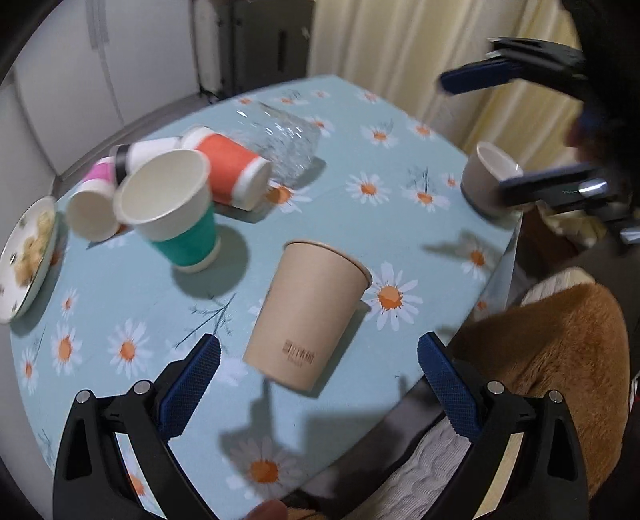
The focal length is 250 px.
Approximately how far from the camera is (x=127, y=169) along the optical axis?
0.188 m

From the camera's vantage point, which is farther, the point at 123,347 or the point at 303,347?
the point at 123,347

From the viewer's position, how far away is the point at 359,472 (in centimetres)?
46.0

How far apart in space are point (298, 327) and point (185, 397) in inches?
3.22

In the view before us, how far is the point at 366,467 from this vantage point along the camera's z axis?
0.469m

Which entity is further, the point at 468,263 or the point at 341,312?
the point at 468,263

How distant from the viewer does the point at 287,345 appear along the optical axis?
141 mm

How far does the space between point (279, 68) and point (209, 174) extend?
108.0 cm

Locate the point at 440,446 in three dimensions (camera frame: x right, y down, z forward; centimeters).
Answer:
(22.0, 33.3, 33.1)

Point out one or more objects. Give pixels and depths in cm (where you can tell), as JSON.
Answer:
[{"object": "teal-banded cup", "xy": [172, 216], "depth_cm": 13.4}, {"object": "tan paper cup", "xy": [308, 316], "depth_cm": 14.6}, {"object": "black-and-white cup", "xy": [144, 154], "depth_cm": 19.3}, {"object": "orange cup", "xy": [232, 168], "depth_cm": 20.2}, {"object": "clear cut-glass tumbler", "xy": [284, 140]}, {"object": "bench", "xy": [400, 224], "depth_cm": 26.3}]

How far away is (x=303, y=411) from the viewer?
16.8 centimetres

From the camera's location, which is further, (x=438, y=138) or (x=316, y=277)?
(x=438, y=138)

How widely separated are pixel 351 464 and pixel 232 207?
624mm

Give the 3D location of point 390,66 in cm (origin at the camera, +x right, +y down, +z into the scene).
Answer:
(27.0, -78.9, 70.2)

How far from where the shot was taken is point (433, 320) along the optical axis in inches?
8.49

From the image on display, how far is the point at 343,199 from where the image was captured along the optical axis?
0.883ft

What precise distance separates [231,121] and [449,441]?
26.37 inches

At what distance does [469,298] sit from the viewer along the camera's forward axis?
9.10 inches
